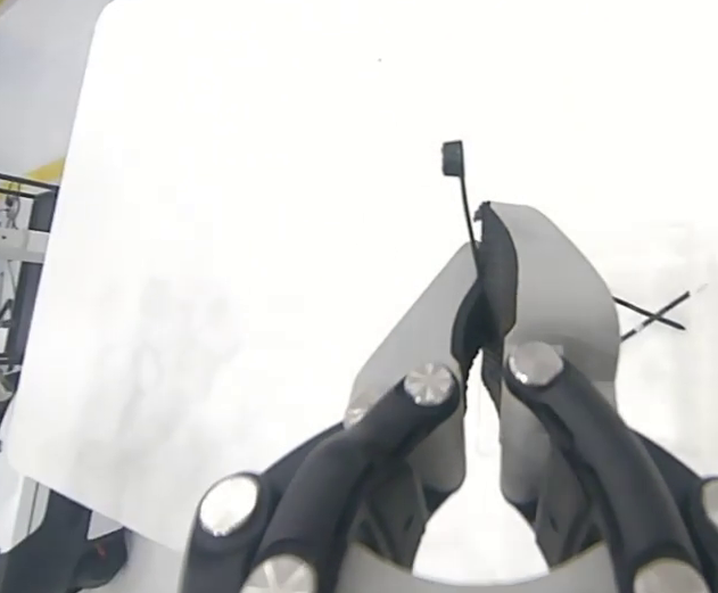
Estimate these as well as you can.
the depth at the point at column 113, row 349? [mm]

591 millimetres

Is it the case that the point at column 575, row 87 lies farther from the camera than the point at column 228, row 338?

no

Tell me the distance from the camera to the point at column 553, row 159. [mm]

250 millimetres

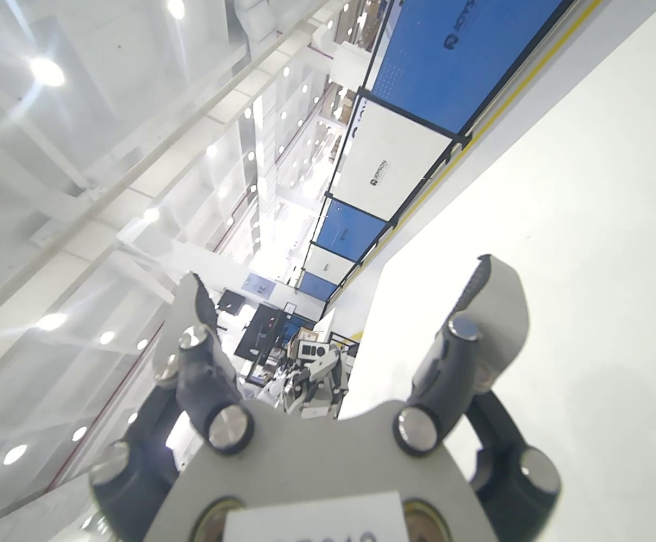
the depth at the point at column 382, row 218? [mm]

3041 millimetres

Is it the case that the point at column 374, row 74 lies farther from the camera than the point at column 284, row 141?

no

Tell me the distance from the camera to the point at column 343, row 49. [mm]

4702 millimetres

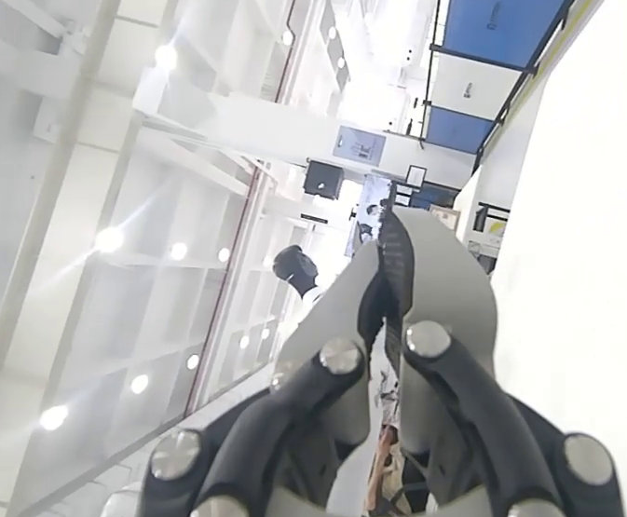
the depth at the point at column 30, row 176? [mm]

3755 millimetres

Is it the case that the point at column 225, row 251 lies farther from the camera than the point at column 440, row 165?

yes

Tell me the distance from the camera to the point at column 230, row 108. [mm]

4074 millimetres

